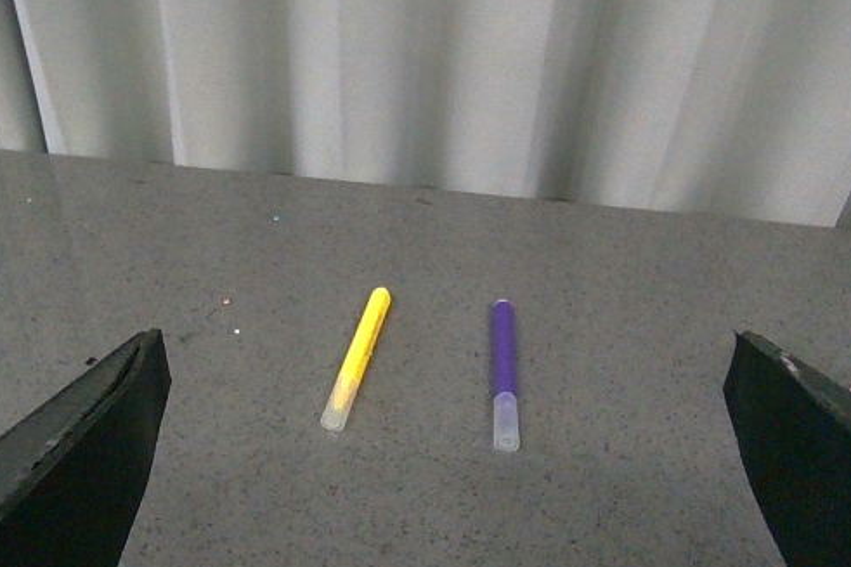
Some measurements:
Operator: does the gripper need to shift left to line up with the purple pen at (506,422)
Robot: No
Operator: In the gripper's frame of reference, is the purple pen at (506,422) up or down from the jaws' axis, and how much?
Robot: Down: 25.7 centimetres
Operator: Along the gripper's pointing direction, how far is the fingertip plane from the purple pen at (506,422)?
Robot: Roughly 23.0 centimetres
